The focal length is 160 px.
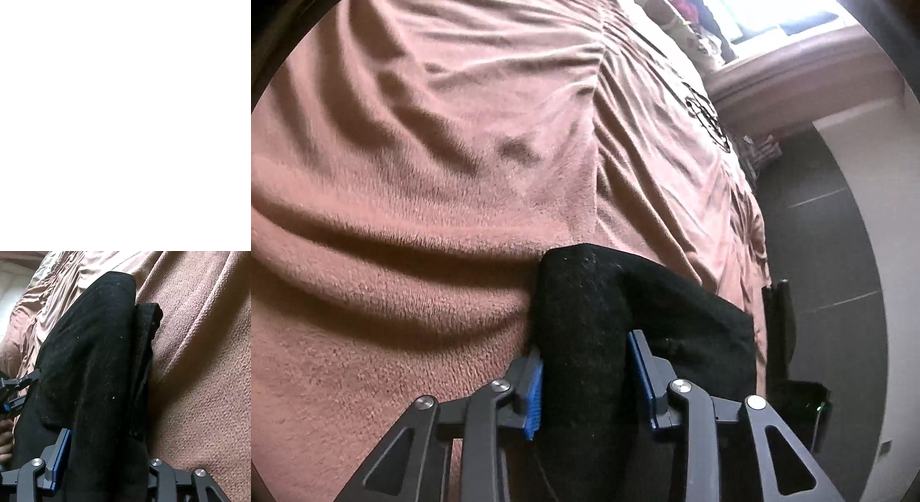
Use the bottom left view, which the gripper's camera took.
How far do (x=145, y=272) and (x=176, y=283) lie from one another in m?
0.058

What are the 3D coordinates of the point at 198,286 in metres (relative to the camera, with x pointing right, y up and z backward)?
(0.065, 0.077, -0.113)

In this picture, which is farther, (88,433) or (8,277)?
(8,277)

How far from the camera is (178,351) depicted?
11.7cm

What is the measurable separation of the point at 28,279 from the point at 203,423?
174.8 cm

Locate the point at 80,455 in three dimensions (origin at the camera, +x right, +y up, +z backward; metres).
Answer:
(-0.026, -0.047, -0.085)

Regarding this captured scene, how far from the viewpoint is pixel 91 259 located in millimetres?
324

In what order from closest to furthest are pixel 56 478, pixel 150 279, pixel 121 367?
pixel 56 478 → pixel 121 367 → pixel 150 279

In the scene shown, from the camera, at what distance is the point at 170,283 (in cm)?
14.1

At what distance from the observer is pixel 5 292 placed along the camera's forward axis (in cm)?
101.6

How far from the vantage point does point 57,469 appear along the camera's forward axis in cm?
6.9

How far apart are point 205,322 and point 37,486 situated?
0.463 feet

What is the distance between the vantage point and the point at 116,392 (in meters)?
0.094

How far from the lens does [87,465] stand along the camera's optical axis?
81mm

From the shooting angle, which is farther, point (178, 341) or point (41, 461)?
point (178, 341)

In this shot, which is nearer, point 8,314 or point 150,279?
point 150,279

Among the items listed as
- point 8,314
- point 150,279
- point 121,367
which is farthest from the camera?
point 8,314

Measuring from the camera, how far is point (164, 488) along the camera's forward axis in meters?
0.059

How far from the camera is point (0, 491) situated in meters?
0.045

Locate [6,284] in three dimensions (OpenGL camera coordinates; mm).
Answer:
(-1043, 930, -1029)

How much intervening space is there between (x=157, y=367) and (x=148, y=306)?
50 mm

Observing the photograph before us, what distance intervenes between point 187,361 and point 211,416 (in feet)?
0.138

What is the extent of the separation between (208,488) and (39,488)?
0.275 ft
